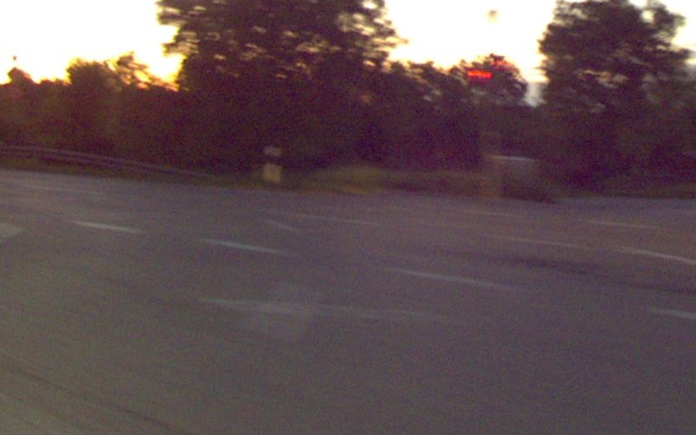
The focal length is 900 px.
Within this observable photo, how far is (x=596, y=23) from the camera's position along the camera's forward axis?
59335 mm

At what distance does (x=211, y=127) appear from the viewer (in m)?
30.8

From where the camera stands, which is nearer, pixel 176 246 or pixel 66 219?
pixel 176 246

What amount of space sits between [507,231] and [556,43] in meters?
48.3

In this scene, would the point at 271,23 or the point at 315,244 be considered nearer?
the point at 315,244

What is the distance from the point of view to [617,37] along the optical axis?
2237 inches

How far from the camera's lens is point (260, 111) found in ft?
113

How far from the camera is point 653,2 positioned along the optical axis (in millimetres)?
59181

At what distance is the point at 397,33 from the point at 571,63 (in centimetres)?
1454

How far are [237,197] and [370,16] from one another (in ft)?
97.2

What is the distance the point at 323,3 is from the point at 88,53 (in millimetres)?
36127

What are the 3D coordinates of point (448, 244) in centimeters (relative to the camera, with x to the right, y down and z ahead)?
(130, 34, 1160)

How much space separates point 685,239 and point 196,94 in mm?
23175

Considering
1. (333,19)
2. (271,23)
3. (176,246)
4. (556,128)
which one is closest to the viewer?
(176,246)

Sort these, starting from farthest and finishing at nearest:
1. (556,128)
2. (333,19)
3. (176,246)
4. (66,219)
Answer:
(556,128), (333,19), (66,219), (176,246)

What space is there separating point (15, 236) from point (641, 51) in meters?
53.5

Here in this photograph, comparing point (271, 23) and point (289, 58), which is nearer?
point (271, 23)

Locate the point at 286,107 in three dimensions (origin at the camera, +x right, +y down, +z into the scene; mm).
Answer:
(-1925, -3434, 28844)

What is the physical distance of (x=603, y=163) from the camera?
60874mm

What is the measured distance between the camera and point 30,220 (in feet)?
46.2

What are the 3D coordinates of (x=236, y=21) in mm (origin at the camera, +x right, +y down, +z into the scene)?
(-3475, -5999, 28329)

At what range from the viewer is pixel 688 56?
57.0m

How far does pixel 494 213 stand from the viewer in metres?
17.9
